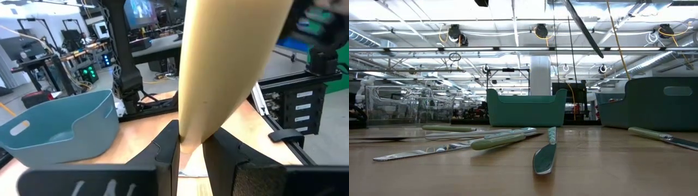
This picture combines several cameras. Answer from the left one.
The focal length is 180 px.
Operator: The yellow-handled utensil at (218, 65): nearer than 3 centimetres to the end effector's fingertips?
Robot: no
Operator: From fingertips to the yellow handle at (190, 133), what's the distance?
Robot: 0.027 metres
